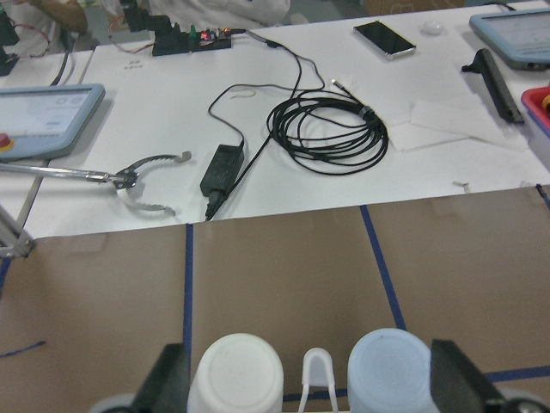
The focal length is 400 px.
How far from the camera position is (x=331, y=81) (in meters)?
0.864

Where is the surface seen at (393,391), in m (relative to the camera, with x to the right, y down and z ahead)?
(0.074, 0.117, 0.253)

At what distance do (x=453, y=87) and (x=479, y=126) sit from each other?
0.129 meters

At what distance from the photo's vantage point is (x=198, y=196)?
67.4 centimetres

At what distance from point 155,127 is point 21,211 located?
0.282 meters

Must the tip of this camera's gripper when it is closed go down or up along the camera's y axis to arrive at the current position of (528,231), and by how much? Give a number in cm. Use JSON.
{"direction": "up", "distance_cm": 2.6}

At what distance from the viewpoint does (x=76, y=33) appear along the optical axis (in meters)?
1.362

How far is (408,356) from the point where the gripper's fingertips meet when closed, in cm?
13.6

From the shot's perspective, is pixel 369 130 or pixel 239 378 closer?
pixel 239 378

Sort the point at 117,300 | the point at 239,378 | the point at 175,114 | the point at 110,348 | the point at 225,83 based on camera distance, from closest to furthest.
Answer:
1. the point at 239,378
2. the point at 110,348
3. the point at 117,300
4. the point at 175,114
5. the point at 225,83

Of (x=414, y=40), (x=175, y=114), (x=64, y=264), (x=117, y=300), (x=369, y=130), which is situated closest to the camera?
(x=117, y=300)

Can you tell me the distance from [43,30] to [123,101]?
615mm

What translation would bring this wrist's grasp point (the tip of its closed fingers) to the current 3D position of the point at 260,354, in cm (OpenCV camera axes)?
(-2.3, 4.3, 11.2)

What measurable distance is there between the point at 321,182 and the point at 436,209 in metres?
0.204

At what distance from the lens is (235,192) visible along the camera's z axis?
2.218 feet

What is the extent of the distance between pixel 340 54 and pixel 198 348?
745 millimetres

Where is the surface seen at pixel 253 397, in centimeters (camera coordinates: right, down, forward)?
(-1.5, 12.1, 25.4)

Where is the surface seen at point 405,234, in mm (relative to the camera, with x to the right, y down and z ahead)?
(164, 36, 510)

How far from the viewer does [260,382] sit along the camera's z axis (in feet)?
0.853

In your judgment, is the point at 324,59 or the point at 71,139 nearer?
the point at 71,139

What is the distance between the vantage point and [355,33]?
985mm

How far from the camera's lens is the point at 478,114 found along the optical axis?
0.757 m

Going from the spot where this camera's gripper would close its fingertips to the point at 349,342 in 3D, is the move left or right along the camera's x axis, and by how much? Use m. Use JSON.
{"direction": "right", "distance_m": 0.066}

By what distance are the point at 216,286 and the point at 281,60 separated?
2.077ft

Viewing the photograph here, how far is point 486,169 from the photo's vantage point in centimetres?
66.9

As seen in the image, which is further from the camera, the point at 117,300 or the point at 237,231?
the point at 237,231

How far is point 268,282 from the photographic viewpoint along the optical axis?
1.576 feet
